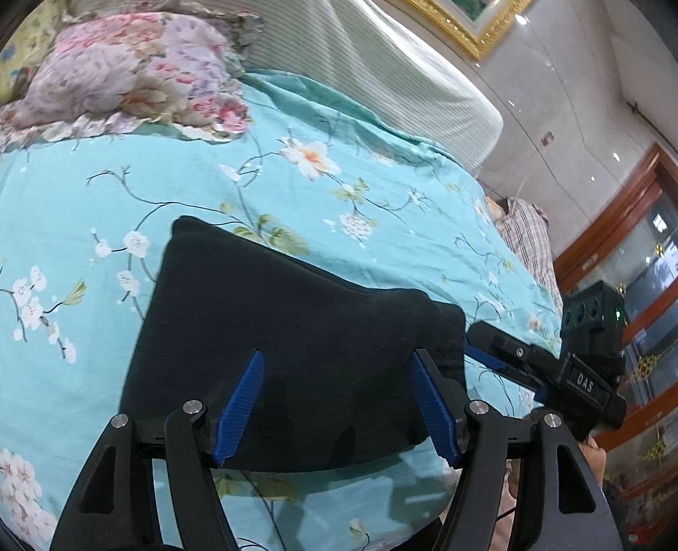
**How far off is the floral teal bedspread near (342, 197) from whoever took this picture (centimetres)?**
I'd say 40.6 centimetres.

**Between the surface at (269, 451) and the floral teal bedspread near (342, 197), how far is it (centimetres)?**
~35.8 centimetres

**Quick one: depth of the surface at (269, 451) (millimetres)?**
The surface at (269, 451) sits about 125 millimetres away.

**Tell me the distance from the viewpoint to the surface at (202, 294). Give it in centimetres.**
Roughly 15.0 centimetres.

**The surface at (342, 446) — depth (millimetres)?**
The depth is 142 millimetres.

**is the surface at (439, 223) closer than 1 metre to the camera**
Yes.

